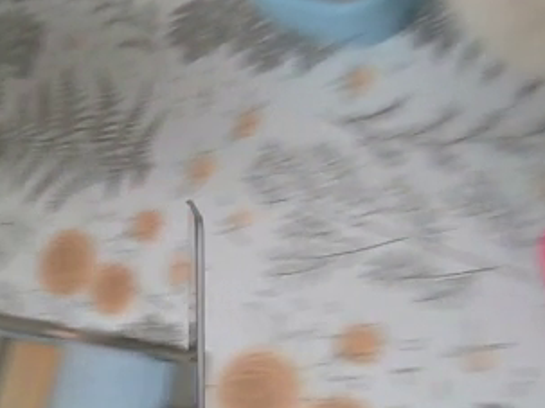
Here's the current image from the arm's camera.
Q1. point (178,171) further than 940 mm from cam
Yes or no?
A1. No.

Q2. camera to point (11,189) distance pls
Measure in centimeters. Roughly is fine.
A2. 44 cm.

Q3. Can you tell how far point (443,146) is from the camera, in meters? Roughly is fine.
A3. 0.33 m.

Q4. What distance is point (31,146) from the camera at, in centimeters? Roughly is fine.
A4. 45 cm.

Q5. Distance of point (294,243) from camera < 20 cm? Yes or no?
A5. No.

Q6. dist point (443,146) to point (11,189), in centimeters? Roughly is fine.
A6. 27 cm.

